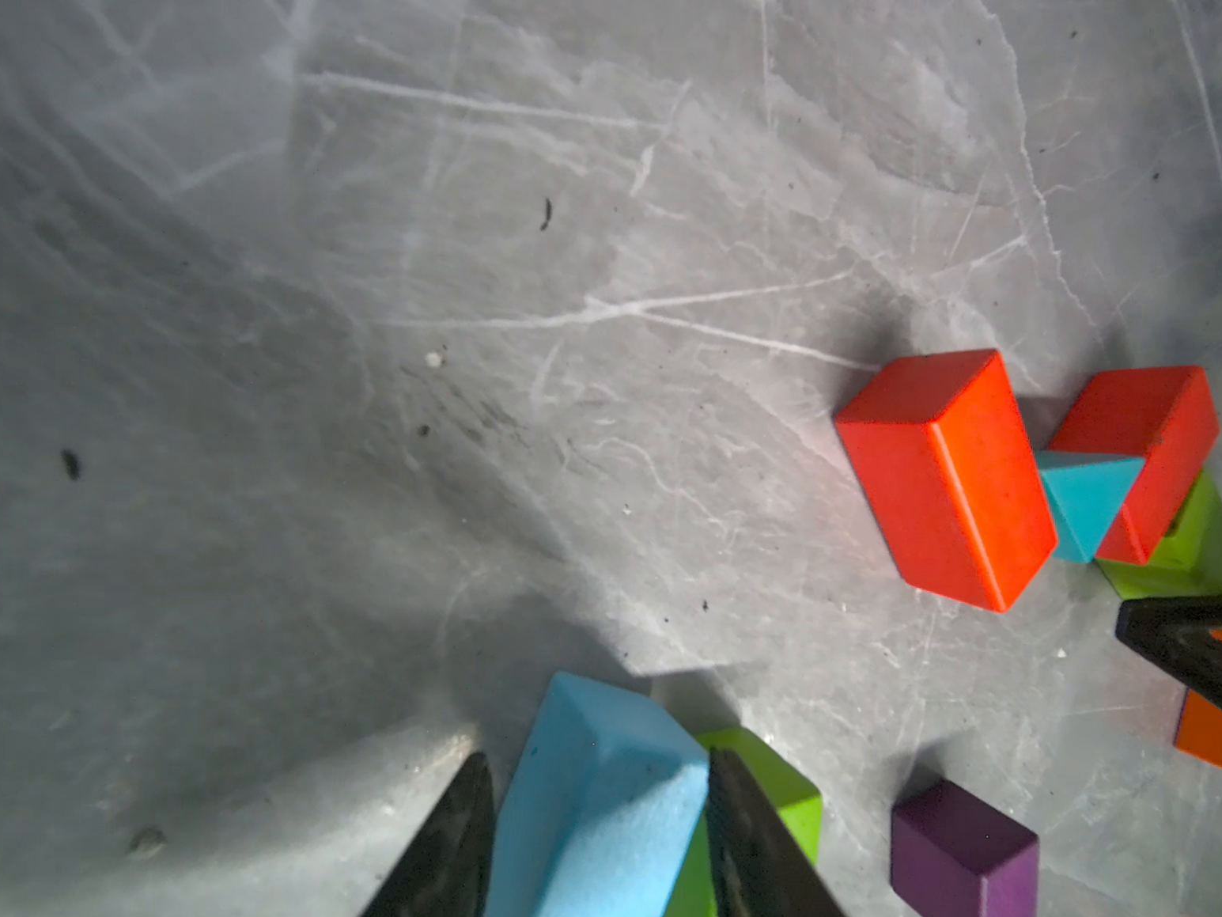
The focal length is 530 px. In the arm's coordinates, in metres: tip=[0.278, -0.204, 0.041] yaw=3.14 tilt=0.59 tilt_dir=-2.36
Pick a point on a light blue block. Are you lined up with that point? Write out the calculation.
Light blue block: pixel (1087, 483)
Where the gripper would land: (618, 776)
Error right in the picture ~ 0.147 m
Error up in the picture ~ 0.044 m
Picture right, in the arm's axes = (cos(yaw), sin(yaw)) = (cos(3.14), sin(3.14)) = (-1.000, 0.002)
Picture up, in the arm's axes = (-sin(yaw), cos(yaw)) = (-0.002, -1.000)
Move = error right * picture right + error up * picture up = 0.147 * (-1.000, 0.002) + 0.044 * (-0.002, -1.000) = (-0.147, -0.044) m
Goal = tip + move = (0.278, -0.204) + (-0.147, -0.044) = (0.131, -0.248) m
Distance to move = sqrt((-0.147)**2 + (-0.044)**2) = 0.153 m
Lined up (within 0.02 m)? 0.153 >= 0.02, so no
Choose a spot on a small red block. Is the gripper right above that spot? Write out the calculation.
Small red block: pixel (933, 433)
Where the gripper would land: (618, 776)
Error right in the picture ~ 0.081 m
Error up in the picture ~ 0.058 m
Picture right, in the arm's axes = (cos(yaw), sin(yaw)) = (cos(3.14), sin(3.14)) = (-1.000, 0.002)
Picture up, in the arm's axes = (-sin(yaw), cos(yaw)) = (-0.002, -1.000)
Move = error right * picture right + error up * picture up = 0.081 * (-1.000, 0.002) + 0.058 * (-0.002, -1.000) = (-0.081, -0.058) m
Goal = tip + move = (0.278, -0.204) + (-0.081, -0.058) = (0.197, -0.262) m
Distance to move = sqrt((-0.081)**2 + (-0.058)**2) = 0.100 m
Lined up (within 0.02 m)? 0.100 >= 0.02, so no
